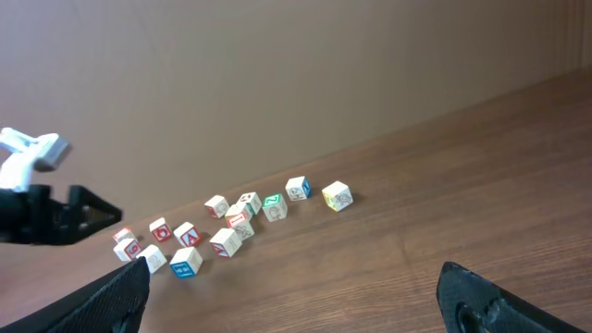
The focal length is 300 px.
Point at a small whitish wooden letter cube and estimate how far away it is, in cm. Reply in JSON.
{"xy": [336, 192], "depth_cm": 44.4}
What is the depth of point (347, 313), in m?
0.29
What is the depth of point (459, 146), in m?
0.48
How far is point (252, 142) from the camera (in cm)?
62.7
